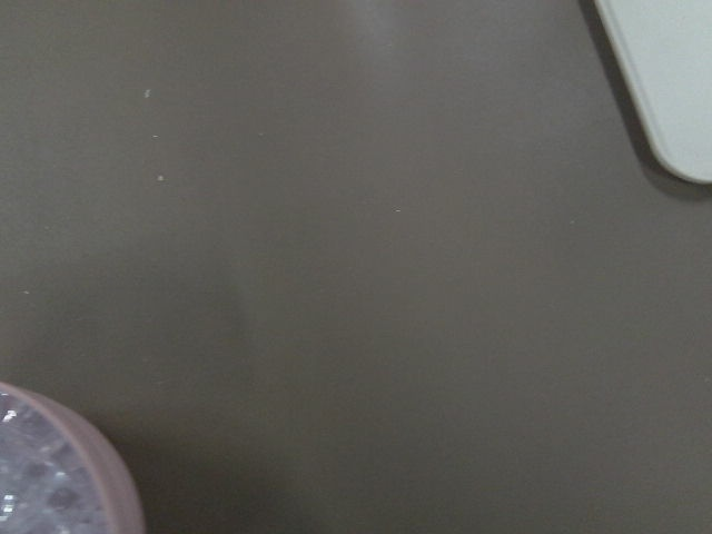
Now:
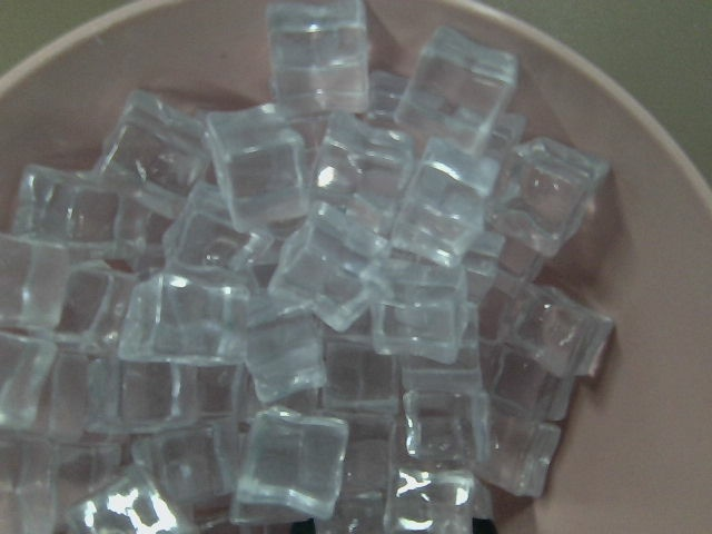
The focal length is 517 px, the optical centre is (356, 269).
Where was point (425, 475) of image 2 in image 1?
out of view
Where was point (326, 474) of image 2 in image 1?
out of view
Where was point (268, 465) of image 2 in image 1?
out of view
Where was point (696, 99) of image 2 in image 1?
[279, 352]
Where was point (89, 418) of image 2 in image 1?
out of view
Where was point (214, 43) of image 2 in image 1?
out of view
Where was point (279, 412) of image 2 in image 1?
out of view
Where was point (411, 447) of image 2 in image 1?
out of view
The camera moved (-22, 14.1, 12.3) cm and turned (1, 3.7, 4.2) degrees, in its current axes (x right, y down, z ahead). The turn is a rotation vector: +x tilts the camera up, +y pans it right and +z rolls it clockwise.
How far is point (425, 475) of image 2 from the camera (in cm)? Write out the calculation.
Same point in image 1: out of view, so can't triangulate
Depth by eye: about 14.9 cm
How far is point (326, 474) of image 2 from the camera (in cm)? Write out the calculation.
Same point in image 1: out of view, so can't triangulate
Depth by eye: about 14.6 cm
